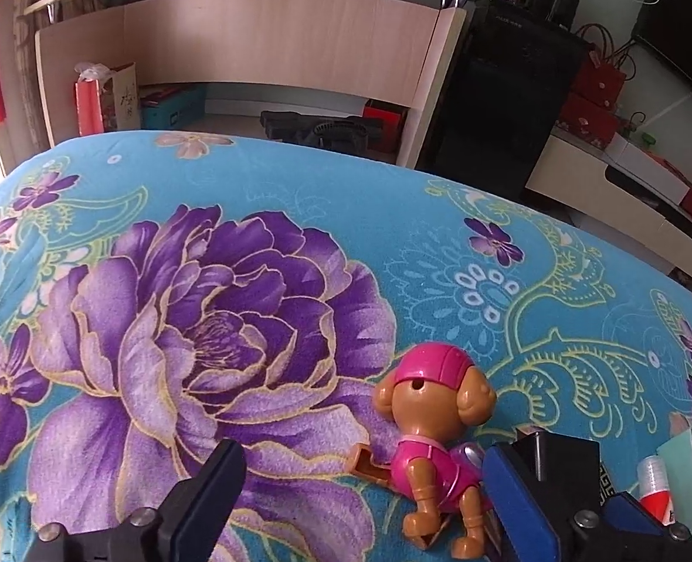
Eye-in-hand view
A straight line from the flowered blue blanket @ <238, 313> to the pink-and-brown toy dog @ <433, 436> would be 10.5 cm long.
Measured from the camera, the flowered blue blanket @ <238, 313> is 16.7 cm away.
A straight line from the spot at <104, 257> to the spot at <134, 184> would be 8.5 cm long.
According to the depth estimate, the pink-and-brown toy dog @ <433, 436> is 11.6 cm from the camera.
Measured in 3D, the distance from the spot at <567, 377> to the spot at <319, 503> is 15.2 cm.
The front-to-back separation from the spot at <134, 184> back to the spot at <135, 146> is 4.3 cm.
